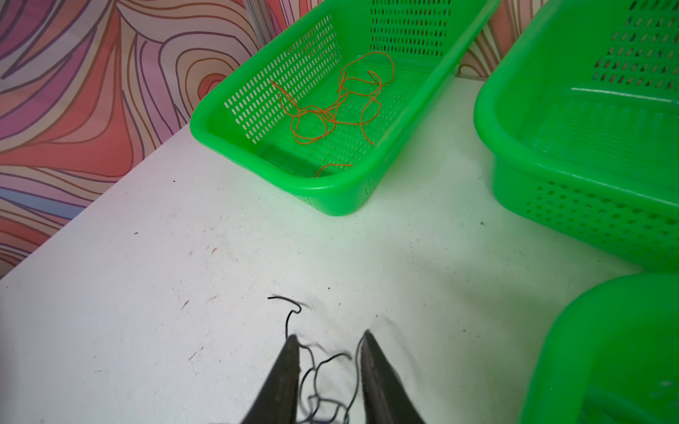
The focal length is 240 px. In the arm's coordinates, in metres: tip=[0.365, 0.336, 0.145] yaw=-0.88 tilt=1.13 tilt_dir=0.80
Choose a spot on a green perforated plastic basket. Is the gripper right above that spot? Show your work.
Green perforated plastic basket: pixel (592, 370)
Where the gripper would land: (361, 375)
Offset right in the picture ≈ 0.107 m
Offset up in the picture ≈ -0.008 m (measured in the arm's xy plane; from this camera angle, the point appears above the landing spot)
Picture right, in the arm's axes = (cos(yaw), sin(yaw)) = (cos(-0.88), sin(-0.88)) = (0.637, -0.771)
Picture up, in the arm's axes = (-sin(yaw), cos(yaw)) = (0.771, 0.637)
Move = offset right × picture right + offset up × picture up = 0.107 × (0.637, -0.771) + (-0.008) × (0.771, 0.637) = (0.062, -0.088) m
New position = tip + move = (0.365, 0.336) + (0.062, -0.088) = (0.427, 0.248) m
Length of the move = √(0.062² + (-0.088)²) = 0.108 m
Lined up (within 0.02 m)? 0.108 ≥ 0.02, so no
